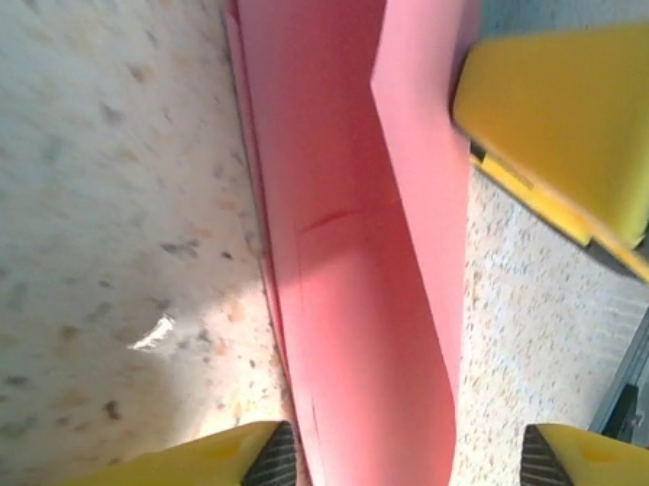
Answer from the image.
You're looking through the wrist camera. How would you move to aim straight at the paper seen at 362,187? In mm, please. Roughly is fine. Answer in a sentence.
To line the gripper up with the paper seen at 362,187, it should move 10mm to the left and 30mm up.
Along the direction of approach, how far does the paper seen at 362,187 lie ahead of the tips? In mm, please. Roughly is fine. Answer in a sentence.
The gripper's remaining advance to be level with the paper seen at 362,187 is 43mm.
